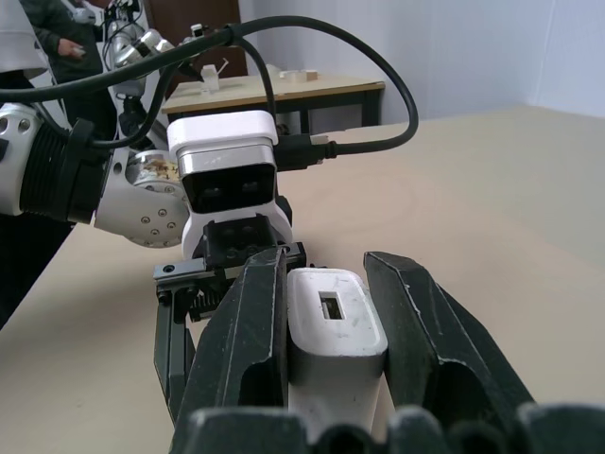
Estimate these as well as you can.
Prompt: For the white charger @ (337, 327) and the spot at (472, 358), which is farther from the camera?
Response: white charger @ (337, 327)

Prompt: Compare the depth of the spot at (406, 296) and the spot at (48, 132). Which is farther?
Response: spot at (48, 132)

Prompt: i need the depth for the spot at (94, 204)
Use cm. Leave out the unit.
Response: 23.1

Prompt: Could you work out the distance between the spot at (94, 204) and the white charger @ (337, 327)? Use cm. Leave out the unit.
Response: 20.3

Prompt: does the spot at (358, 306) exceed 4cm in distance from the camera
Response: Yes

